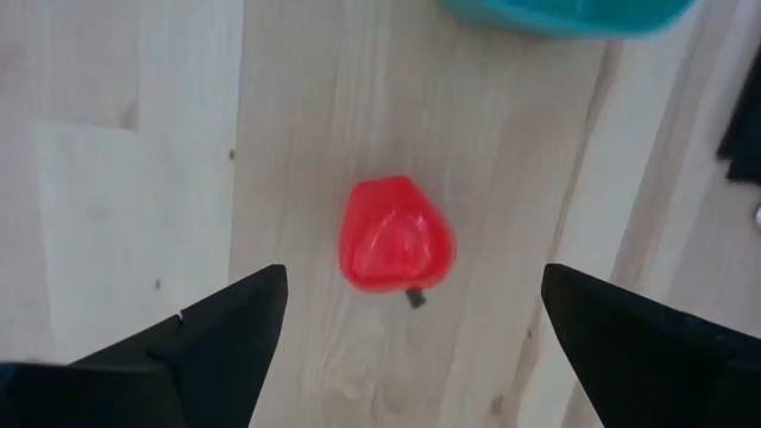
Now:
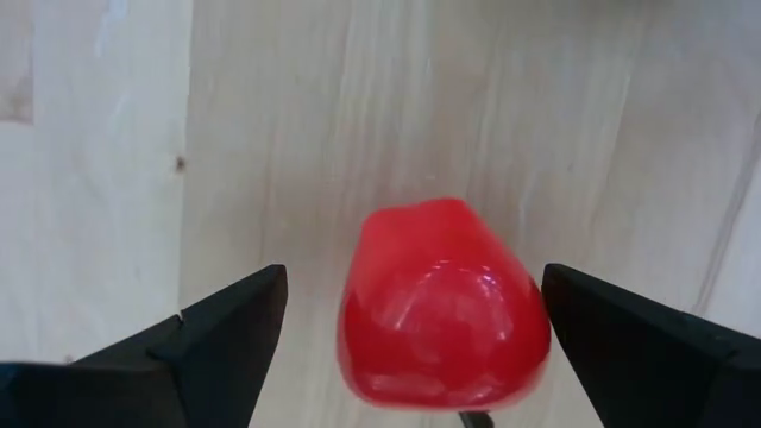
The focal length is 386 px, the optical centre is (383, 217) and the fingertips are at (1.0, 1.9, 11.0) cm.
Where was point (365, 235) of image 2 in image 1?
[351, 198]
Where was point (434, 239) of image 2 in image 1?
[391, 198]
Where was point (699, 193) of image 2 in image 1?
[550, 172]
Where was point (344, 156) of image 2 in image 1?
[337, 147]
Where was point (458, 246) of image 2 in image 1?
[403, 202]
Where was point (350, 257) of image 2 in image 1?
[343, 210]
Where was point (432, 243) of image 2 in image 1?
[389, 200]
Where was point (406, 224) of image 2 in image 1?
[375, 189]
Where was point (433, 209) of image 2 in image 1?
[391, 181]
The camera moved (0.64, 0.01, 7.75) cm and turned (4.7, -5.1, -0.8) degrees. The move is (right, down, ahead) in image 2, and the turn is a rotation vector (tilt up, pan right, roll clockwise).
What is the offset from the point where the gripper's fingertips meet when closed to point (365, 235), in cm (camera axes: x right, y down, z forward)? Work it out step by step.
In image 1: (351, 198)
Lens distortion: small
Corrected for the turn = (351, 198) rotated by (-4.7, 5.1, 0.8) degrees = (386, 230)
Shift in x = 386 - 365 = 21 px
Pixels from centre = 386 - 383 = 3 px
Depth = (focal length * move right - pixels from centre * move ahead) / shift = (386 * 0.64 - 3 * 7.75) / 21 = (247.04 - 23.25) / 21 = 223.79 / 21 = 10.7 cm
Right of the camera = (x - centre x) * depth / focal length = (365 - 383) * 10.7 / 386 = -0.5 cm
Down from the camera = (y - centre y) * depth / focal length = (235 - 217) * 10.7 / 386 = 0.5 cm
From the fingertips = (right, down, depth) - fingertips = (-0.5, 0.5, 10.7) - (1.0, 1.9, 11.0) = (-1.5, -1.4, -0.3) cm
Between the fingers? maybe
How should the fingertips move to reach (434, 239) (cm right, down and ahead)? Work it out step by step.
In image 1: (391, 198)
Lens distortion: small
Corrected for the turn = (391, 198) rotated by (-4.7, 5.1, 0.8) degrees = (426, 230)
Shift in y = 230 - 239 = -9 px, too small to triangulate
Depth: about 9.6 cm
Right of the camera = (x - centre x) * depth / focal length = (434 - 383) * 9.6 / 386 = 1.3 cm
Down from the camera = (y - centre y) * depth / focal length = (239 - 217) * 9.6 / 386 = 0.5 cm
From the fingertips = (right, down, depth) - fingertips = (1.3, 0.5, 9.6) - (1.0, 1.9, 11.0) = (0.3, -1.4, -1.4) cm
Between the fingers? maybe
